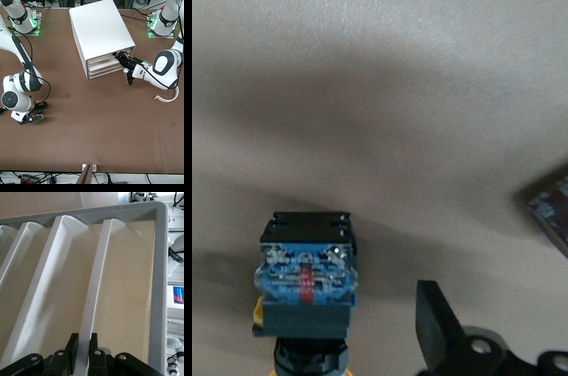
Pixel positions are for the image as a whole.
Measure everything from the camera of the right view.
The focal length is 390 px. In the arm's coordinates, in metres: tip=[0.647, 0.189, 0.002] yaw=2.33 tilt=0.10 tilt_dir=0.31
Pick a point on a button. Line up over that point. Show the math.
Button: at (305, 281)
Where the gripper would land: (305, 288)
Error right in the image ~ 0.002 m
Error up in the image ~ 0.017 m
Image right, in the arm's axes = (cos(yaw), sin(yaw)) = (cos(2.33), sin(2.33)) = (-0.688, 0.725)
Image up, in the arm's axes = (-sin(yaw), cos(yaw)) = (-0.725, -0.688)
Move = error right * image right + error up * image up = 0.002 * (-0.688, 0.725) + 0.017 * (-0.725, -0.688) = (-0.014, -0.010) m
Goal = tip + move = (0.647, 0.189) + (-0.014, -0.010) = (0.633, 0.179) m
Distance to move = sqrt((-0.014)**2 + (-0.010)**2) = 0.017 m
Already lined up (within 0.02 m)? 0.017 < 0.02, so yes
